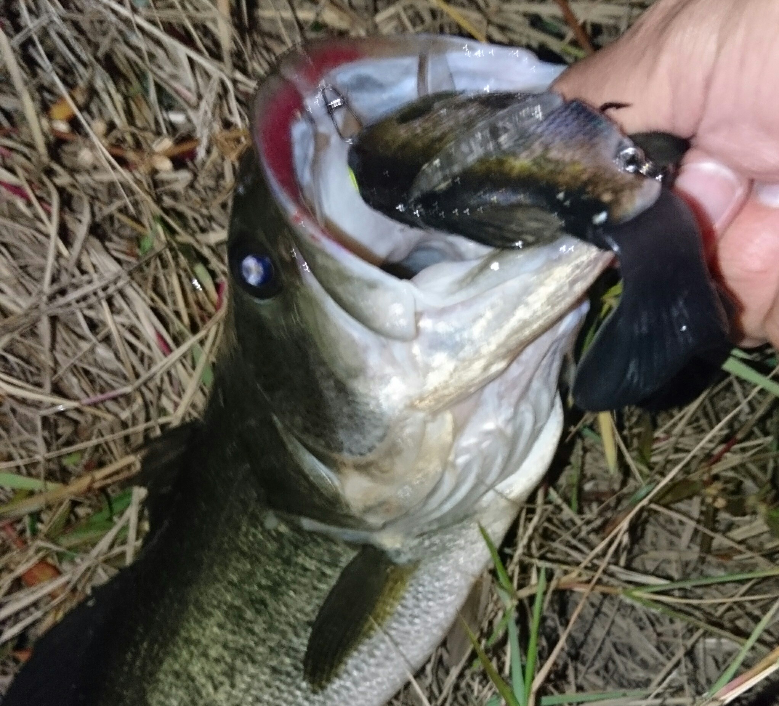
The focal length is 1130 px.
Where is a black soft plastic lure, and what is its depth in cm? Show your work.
Position in the image: (555, 198)
Opposite edges: (411, 104), (726, 350)
Span in the image = sqrt((726 - 411)^2 + (350 - 104)^2) = 400 px
Actual span ≈ 9.2 cm
Distance = focal length * actual span / span in the image = 1130 * 9.2 / 400 = 26.0 cm
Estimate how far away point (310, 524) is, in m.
0.352
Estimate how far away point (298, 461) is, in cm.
33.2
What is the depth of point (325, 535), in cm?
35.5
